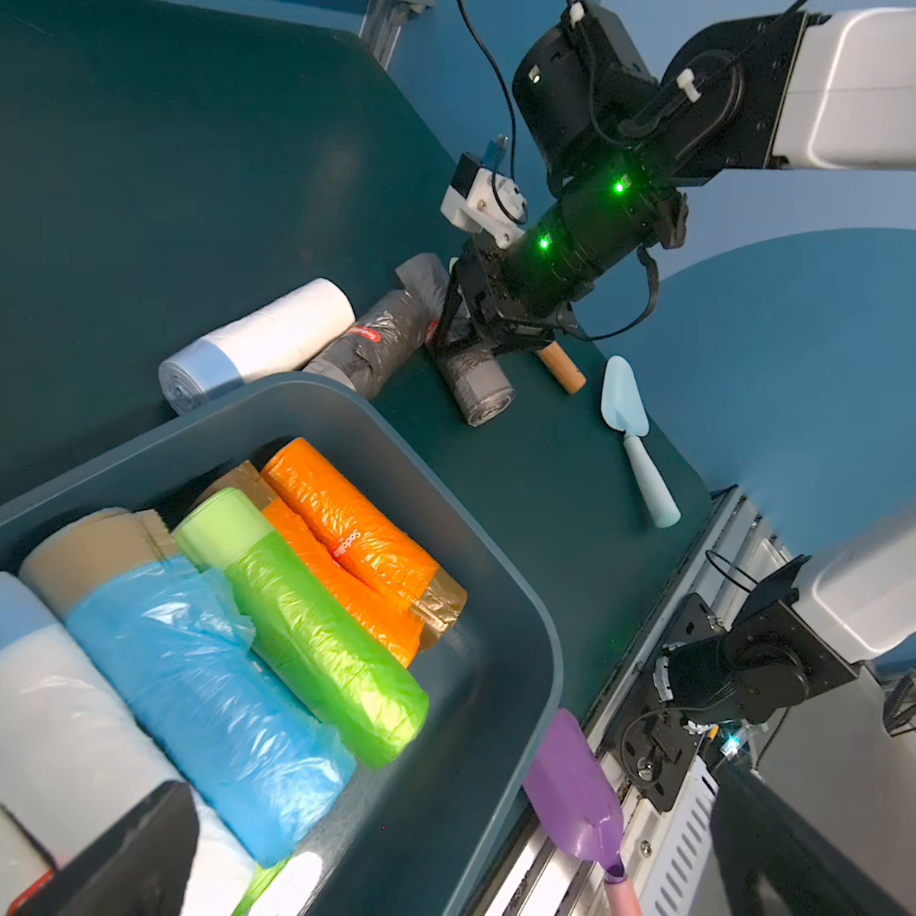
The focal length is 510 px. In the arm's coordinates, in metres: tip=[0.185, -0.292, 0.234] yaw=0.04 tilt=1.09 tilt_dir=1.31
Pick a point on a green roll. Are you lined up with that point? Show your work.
Green roll: pixel (319, 650)
Where the gripper would land if lowered straight down: (274, 808)
Error right in the picture ≈ 0.013 m
Error up in the picture ≈ 0.062 m
Picture right, in the arm's axes = (cos(yaw), sin(yaw)) = (cos(0.04), sin(0.04)) = (0.999, 0.040)
Picture up, in the arm's axes = (-sin(yaw), cos(yaw)) = (-0.040, 0.999)
Move = error right × picture right + error up × picture up = 0.013 × (0.999, 0.040) + 0.062 × (-0.040, 0.999) = (0.011, 0.062) m
New position = tip + move = (0.185, -0.292) + (0.011, 0.062) = (0.196, -0.230) m
Distance to move = √(0.011² + 0.062²) = 0.063 m
Lined up (within 0.02 m)? 0.063 ≥ 0.02, so no
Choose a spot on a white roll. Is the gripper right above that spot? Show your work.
White roll: pixel (269, 341)
Where the gripper would land if lowered straight down: (274, 808)
Error right in the picture ≈ -0.037 m
Error up in the picture ≈ 0.253 m
Picture right, in the arm's axes = (cos(yaw), sin(yaw)) = (cos(0.04), sin(0.04)) = (0.999, 0.040)
Picture up, in the arm's axes = (-sin(yaw), cos(yaw)) = (-0.040, 0.999)
Move = error right × picture right + error up × picture up = -0.037 × (0.999, 0.040) + 0.253 × (-0.040, 0.999) = (-0.047, 0.251) m
New position = tip + move = (0.185, -0.292) + (-0.047, 0.251) = (0.138, -0.041) m
Distance to move = √((-0.047)² + 0.251²) = 0.255 m
Lined up (within 0.02 m)? 0.255 ≥ 0.02, so no
